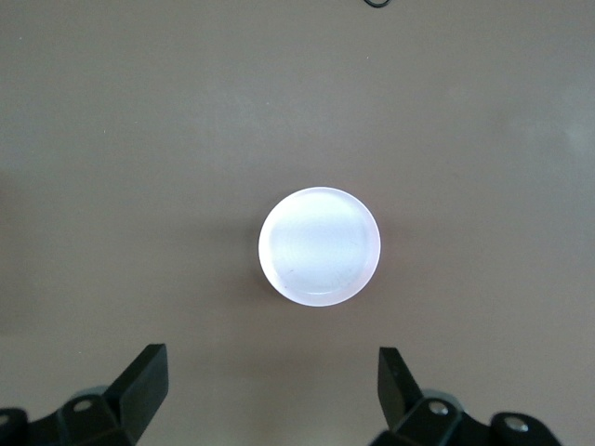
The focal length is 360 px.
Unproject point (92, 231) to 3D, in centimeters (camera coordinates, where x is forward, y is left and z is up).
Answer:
(54.2, 31.5, -1.1)

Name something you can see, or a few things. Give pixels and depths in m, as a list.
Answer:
- white plate (319, 246): 0.562 m

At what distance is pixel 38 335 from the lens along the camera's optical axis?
56.1 cm

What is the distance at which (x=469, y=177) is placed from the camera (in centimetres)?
56.1

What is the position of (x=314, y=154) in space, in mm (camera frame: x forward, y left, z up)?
(543, -23, 105)

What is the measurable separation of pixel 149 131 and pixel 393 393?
0.514 meters

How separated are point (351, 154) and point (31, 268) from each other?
0.520 meters

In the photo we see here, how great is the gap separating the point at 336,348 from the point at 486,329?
25.6cm

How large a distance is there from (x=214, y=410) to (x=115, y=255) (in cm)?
30.2

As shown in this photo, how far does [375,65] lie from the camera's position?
529mm

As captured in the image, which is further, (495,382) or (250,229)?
(495,382)

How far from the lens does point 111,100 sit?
20.34 inches

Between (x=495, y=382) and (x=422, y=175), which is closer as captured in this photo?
(x=422, y=175)

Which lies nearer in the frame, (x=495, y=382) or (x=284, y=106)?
(x=284, y=106)

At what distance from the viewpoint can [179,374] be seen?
0.584m

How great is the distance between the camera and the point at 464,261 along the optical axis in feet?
1.905

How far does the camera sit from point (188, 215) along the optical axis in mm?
547

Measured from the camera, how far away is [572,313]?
60.4cm
